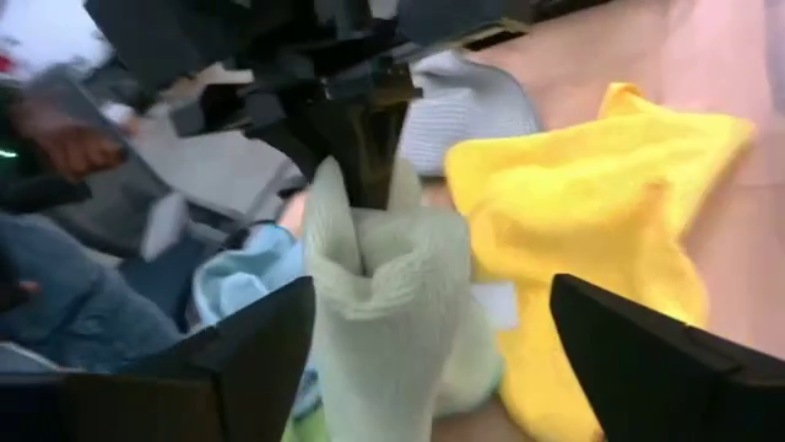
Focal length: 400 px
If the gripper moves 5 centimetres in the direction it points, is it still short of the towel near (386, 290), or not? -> no
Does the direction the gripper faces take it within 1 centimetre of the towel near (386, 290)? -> no
